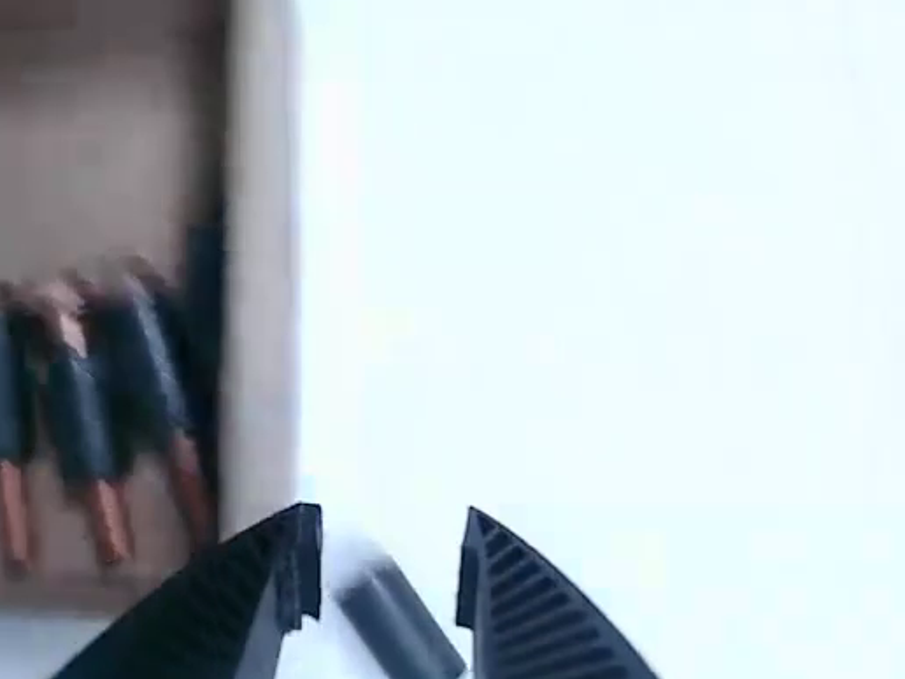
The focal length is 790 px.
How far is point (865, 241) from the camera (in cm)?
19.6
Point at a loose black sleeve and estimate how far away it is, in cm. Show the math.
Location: (397, 641)
Edge pixels: (370, 651), (428, 611)
Apparent size = √((428 − 370)² + (651 − 611)²) = 70 px
Actual size ≈ 1.7 cm
Distance from the camera = focal length × actual size / apparent size = 790 × 1.7 / 70 = 19.2 cm
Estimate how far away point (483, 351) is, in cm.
20.6
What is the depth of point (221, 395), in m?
0.200
